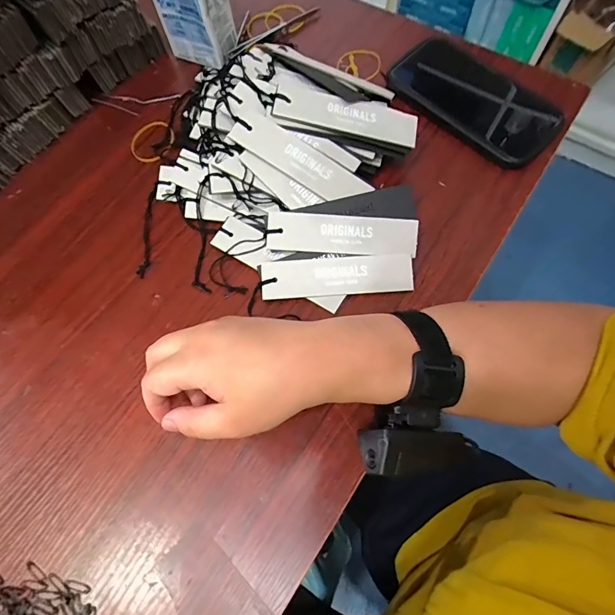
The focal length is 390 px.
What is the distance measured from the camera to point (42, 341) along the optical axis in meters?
0.336

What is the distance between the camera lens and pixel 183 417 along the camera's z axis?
0.831 feet

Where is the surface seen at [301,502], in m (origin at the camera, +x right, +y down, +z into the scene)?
(-0.004, 0.137, 0.277)

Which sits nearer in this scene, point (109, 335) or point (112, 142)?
point (109, 335)

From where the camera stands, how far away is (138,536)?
0.278 meters

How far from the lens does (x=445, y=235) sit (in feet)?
1.149

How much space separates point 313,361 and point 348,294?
0.364 feet

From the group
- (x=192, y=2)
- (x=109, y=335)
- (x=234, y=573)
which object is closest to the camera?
(x=234, y=573)

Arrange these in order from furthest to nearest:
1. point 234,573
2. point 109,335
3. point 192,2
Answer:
point 192,2 → point 109,335 → point 234,573

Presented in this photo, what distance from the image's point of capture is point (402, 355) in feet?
0.800

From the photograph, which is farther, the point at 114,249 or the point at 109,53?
the point at 109,53

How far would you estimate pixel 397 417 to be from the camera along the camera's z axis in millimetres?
263

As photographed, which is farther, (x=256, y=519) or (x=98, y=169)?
(x=98, y=169)

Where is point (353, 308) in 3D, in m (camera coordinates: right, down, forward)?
(0.038, 0.001, 0.330)

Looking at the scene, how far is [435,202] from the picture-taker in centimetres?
36.5

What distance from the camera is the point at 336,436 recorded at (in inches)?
11.64

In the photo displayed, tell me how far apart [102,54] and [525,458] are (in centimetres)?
66.9

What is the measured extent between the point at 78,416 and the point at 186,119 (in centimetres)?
28.3

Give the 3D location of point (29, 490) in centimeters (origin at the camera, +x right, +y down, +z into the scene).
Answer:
(-20.7, 13.6, 29.3)

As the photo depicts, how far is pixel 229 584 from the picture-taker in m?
0.266

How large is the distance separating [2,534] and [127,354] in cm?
15.0

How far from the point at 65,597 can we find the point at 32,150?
400mm

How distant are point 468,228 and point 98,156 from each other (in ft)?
1.222
